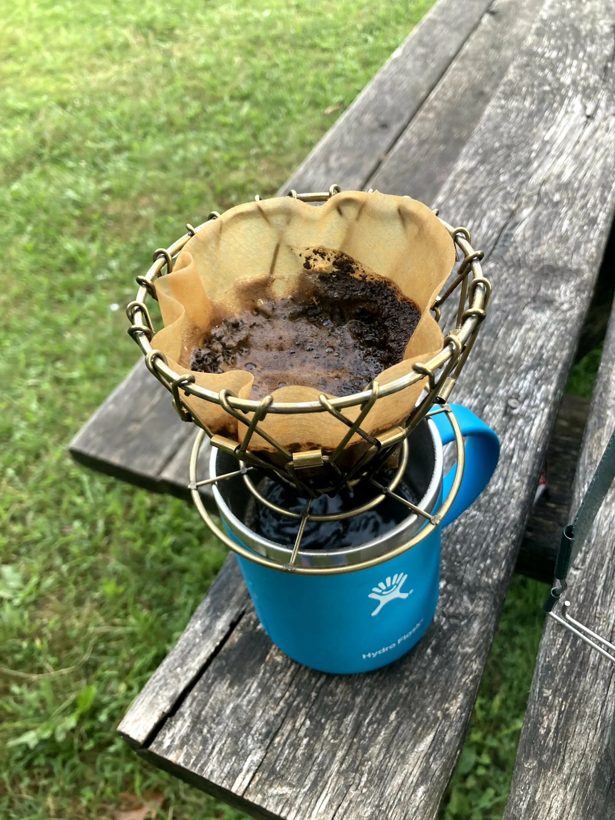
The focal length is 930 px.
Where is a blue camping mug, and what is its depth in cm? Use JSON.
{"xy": [372, 591], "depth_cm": 35.6}
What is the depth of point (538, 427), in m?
0.46
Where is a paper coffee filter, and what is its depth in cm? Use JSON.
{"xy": [277, 272], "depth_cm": 36.7}
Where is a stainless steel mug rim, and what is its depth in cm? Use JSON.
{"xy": [342, 552], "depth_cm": 33.3}
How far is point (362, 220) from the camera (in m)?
0.36
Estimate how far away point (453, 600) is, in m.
0.42
